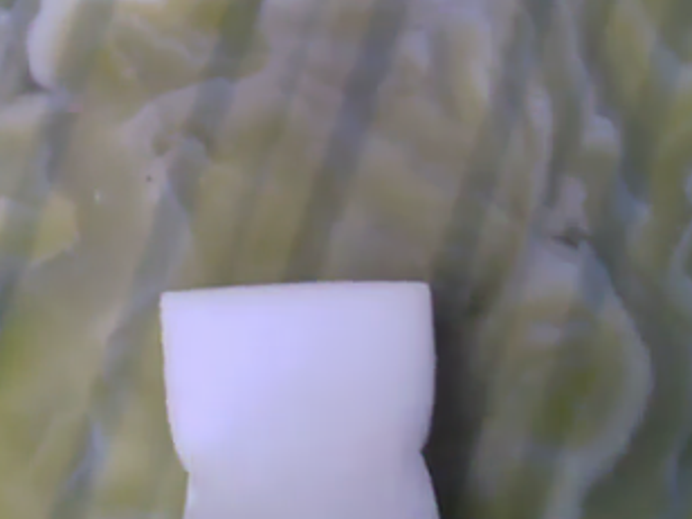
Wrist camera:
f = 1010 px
Q1. Along the viewing direction, how far away is the spot at pixel (506,414), in cm?
A1. ~28.6 cm

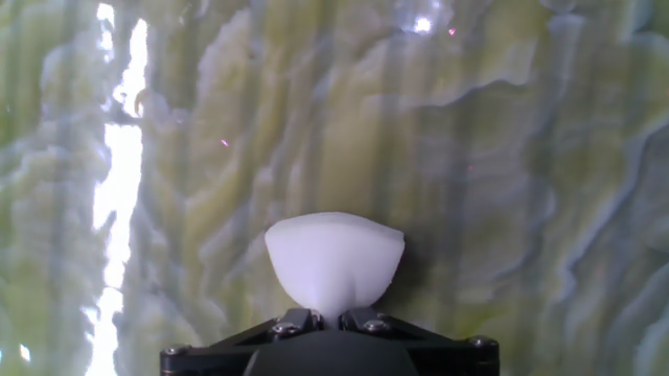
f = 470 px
Q2. Along the viewing direction, how far away is the spot at pixel (558,120), in cm?
A2. ~24.1 cm

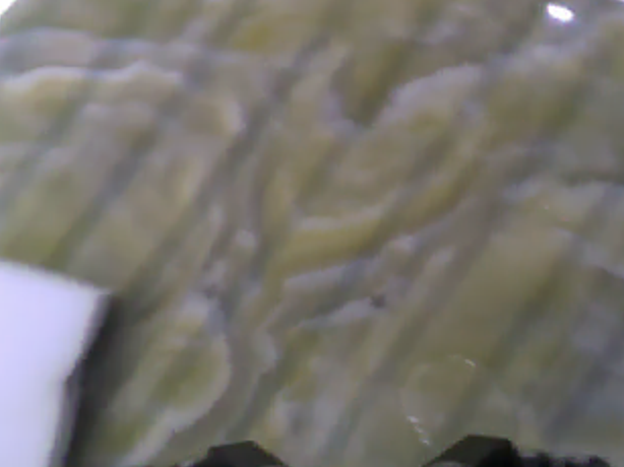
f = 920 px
Q3. Along the viewing direction, how far away is the spot at pixel (100,275), in cm?
A3. ~45.5 cm

